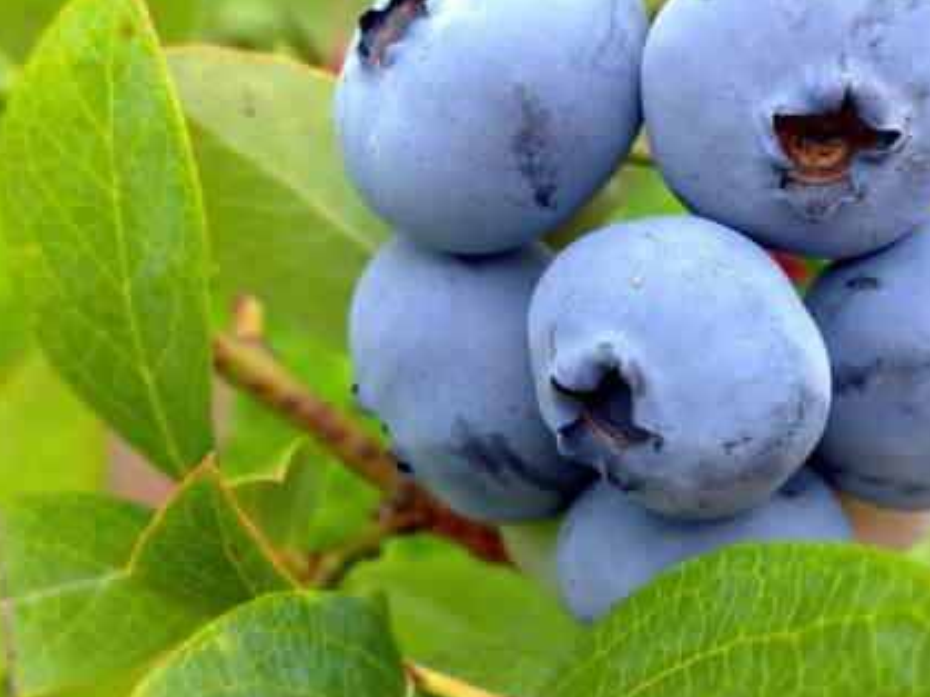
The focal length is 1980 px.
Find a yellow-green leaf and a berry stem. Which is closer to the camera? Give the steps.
Yellow-green leaf: pixel (112, 220), depth ≈ 10.4 cm
Berry stem: pixel (347, 442), depth ≈ 12.5 cm
Compare the depths: 10.4 < 12.5
Closer: yellow-green leaf
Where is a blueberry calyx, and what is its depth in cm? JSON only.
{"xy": [824, 156], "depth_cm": 9.4}
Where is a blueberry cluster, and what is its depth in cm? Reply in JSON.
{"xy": [695, 300], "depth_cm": 9.0}
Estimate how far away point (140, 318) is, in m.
0.106
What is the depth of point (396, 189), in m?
0.097
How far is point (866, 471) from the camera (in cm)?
10.1
